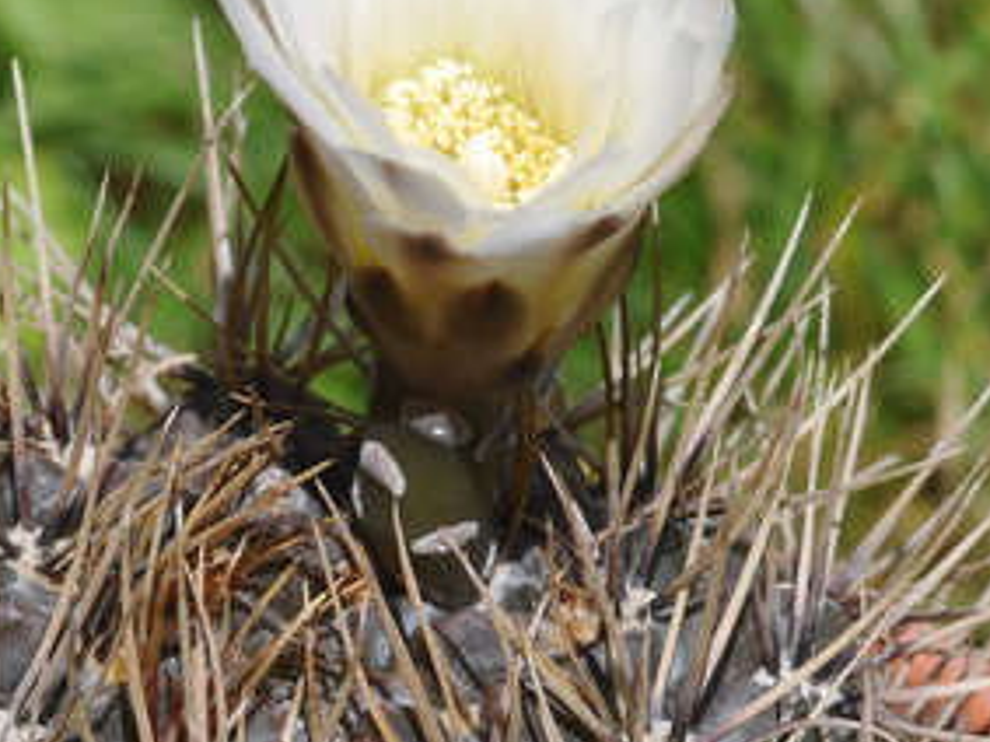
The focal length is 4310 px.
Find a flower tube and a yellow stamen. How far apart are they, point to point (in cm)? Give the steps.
Flower tube: at (474, 89), depth ≈ 33.8 cm
Yellow stamen: at (474, 127), depth ≈ 33.7 cm
Offset across the image ≈ 0.3 cm
Depth offset = 33.8 − 33.7 = 0.1 cm
Total distance = √(offset across the image² + depth offset²) = √(0.3² + 0.1²) = 0.3 cm
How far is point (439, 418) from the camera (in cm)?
34.0
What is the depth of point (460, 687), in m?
0.343
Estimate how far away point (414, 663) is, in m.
0.343
